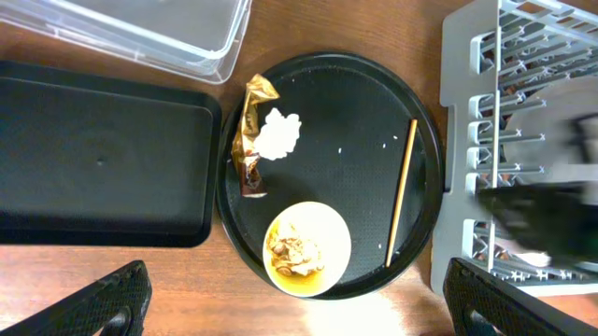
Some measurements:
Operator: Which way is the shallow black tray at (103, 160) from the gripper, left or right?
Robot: left
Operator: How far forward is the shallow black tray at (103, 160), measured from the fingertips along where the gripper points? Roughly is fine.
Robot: around 26 centimetres
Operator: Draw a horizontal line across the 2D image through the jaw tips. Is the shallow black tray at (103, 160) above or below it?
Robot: above
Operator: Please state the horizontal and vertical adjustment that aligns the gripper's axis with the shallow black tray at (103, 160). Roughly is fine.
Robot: left by 24 centimetres, down by 8 centimetres
